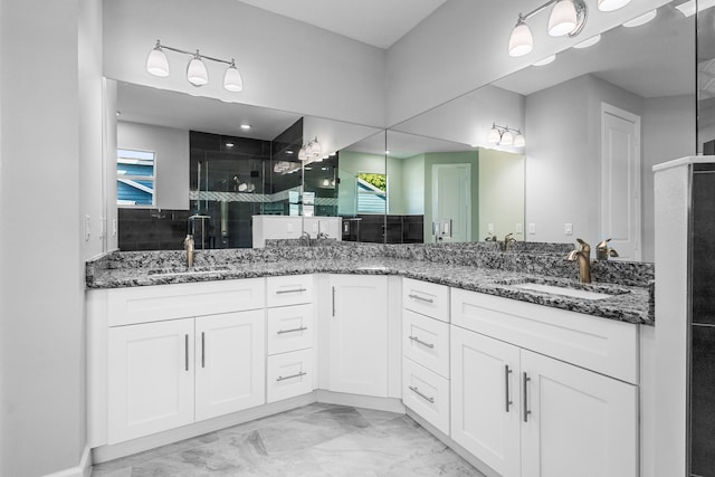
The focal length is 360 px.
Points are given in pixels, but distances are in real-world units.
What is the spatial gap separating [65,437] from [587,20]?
3.01m

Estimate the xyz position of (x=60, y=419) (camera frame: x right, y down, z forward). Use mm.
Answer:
(-1260, 769, 1535)

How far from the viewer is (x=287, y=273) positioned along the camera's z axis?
221 centimetres

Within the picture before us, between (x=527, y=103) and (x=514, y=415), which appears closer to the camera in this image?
(x=514, y=415)

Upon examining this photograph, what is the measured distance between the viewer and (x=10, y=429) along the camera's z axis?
4.76 ft

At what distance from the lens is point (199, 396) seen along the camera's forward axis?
1.96 m

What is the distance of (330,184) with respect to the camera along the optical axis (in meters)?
3.09

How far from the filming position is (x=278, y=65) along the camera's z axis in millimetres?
2805

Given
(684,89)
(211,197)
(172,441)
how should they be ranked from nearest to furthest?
(684,89)
(172,441)
(211,197)

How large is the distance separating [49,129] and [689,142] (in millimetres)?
2540

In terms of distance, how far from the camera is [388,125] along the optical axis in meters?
3.29

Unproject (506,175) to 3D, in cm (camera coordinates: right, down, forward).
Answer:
(92, -38, 222)

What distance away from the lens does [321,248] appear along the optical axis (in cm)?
302

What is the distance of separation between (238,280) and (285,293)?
30 cm

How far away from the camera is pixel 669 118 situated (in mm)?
1404

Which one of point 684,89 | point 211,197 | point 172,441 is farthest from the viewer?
point 211,197

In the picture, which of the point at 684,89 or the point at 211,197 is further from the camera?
the point at 211,197

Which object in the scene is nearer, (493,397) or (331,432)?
(493,397)

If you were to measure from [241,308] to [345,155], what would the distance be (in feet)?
5.38

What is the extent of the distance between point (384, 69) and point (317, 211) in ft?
4.85

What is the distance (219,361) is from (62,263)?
0.89m

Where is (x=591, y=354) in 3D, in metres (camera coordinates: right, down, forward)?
(0.77, 0.38, 1.19)

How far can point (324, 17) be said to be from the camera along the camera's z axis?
283 centimetres
